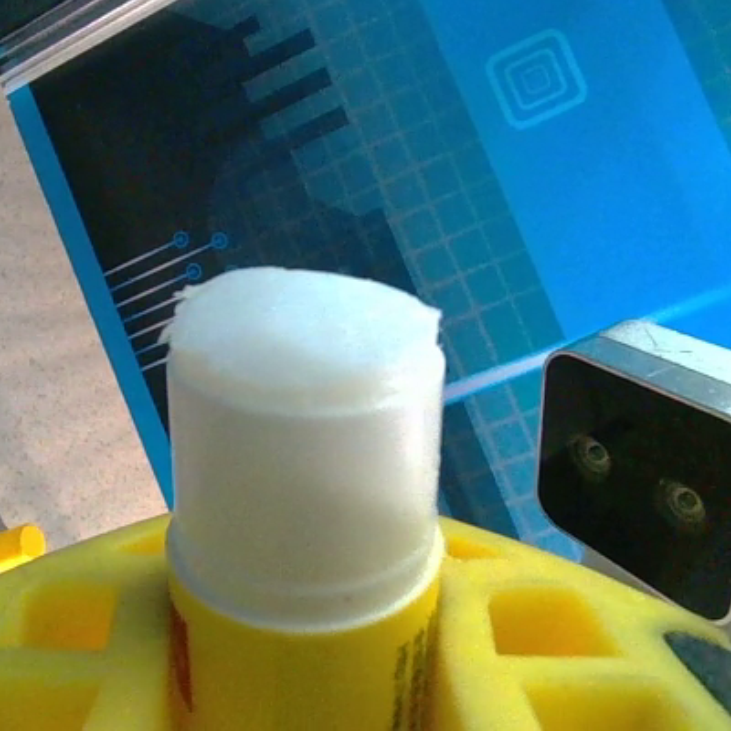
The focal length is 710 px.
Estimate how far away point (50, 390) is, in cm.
59.0
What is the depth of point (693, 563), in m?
0.121
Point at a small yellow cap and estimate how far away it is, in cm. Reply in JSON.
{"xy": [13, 547], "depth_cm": 45.6}
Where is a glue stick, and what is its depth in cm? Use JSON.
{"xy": [302, 373], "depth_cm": 5.0}
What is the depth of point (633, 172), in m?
0.644
